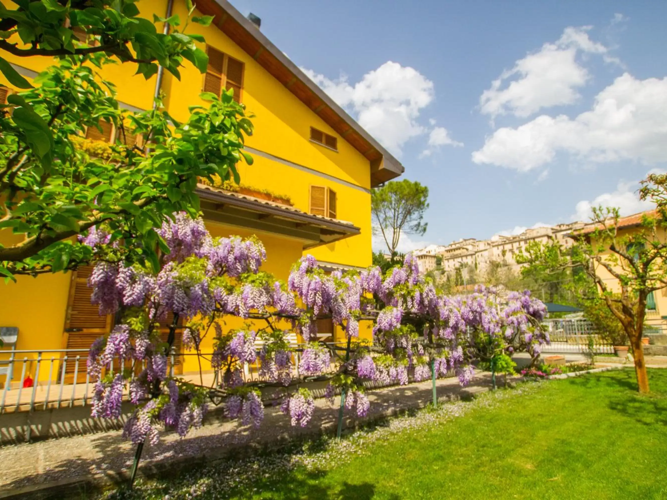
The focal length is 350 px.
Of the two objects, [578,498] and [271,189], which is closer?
[578,498]

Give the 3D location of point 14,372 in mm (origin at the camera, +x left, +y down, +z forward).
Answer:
(5658, 2169, 6414)

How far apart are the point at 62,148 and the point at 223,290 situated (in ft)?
8.13

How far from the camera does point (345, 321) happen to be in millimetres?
6328

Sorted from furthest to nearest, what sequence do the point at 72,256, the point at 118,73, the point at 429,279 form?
1. the point at 118,73
2. the point at 429,279
3. the point at 72,256

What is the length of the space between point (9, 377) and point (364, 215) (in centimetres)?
1129

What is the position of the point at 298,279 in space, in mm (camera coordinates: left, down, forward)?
(554, 466, 5535)

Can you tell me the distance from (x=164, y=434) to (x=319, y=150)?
33.9 ft

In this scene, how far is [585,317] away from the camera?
16.9m

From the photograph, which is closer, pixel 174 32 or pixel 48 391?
pixel 174 32

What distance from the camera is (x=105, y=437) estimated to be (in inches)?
211

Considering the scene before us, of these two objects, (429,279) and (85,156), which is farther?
(429,279)

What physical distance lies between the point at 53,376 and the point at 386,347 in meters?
6.11

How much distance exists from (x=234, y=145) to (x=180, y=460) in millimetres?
4090

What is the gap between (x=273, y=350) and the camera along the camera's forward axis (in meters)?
4.89

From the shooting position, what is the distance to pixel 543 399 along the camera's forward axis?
312 inches

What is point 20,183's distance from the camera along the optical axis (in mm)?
2927

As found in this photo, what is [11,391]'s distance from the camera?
5.85 meters

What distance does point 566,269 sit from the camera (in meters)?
9.05

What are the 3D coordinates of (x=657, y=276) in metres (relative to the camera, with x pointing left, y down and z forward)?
(-7.10, 0.58, 7.34)

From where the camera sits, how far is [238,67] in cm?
1159

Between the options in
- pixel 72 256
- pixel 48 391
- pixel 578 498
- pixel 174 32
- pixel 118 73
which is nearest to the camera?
pixel 174 32

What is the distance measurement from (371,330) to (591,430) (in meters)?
7.38
